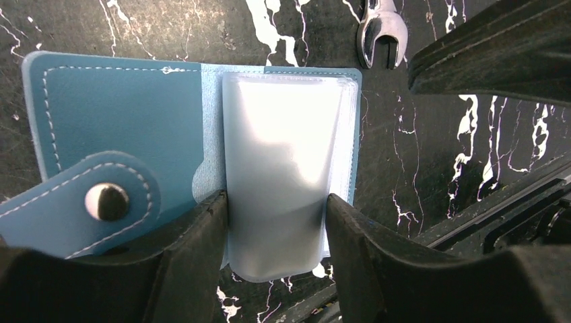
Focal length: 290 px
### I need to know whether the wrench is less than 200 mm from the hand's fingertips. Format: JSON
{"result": true}

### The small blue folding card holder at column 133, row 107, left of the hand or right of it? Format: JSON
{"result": "left"}

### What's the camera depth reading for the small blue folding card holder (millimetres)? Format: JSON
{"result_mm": 104}

